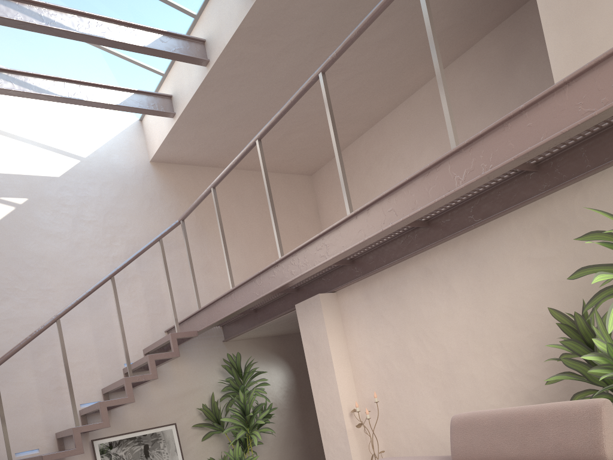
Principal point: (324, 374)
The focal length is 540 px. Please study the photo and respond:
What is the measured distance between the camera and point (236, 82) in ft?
17.1

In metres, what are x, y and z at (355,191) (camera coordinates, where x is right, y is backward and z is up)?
(0.40, -7.08, 2.39)

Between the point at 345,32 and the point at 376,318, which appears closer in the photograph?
the point at 376,318

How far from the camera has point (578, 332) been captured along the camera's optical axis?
2.64m

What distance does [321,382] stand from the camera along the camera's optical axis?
190 inches

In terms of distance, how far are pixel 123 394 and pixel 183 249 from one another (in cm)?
189

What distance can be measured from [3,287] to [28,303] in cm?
26

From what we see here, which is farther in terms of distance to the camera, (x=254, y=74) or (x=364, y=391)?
(x=254, y=74)

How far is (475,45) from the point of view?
536cm

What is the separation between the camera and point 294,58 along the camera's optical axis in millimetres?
5008

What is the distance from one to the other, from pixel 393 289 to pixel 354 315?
53 centimetres

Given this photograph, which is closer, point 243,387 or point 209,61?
point 209,61

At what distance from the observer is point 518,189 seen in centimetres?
320

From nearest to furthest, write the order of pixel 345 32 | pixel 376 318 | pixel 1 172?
pixel 376 318 → pixel 345 32 → pixel 1 172

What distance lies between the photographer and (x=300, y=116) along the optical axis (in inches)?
239

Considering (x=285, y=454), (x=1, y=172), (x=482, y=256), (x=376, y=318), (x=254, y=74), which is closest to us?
(x=482, y=256)

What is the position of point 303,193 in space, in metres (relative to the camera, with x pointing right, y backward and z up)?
(-0.31, -7.65, 2.56)

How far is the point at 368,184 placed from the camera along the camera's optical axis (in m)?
6.86

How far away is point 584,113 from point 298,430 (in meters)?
5.38

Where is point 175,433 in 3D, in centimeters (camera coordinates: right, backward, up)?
(-166, -602, -65)

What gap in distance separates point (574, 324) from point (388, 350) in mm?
1802

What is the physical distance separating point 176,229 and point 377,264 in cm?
324

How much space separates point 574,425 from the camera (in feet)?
7.09
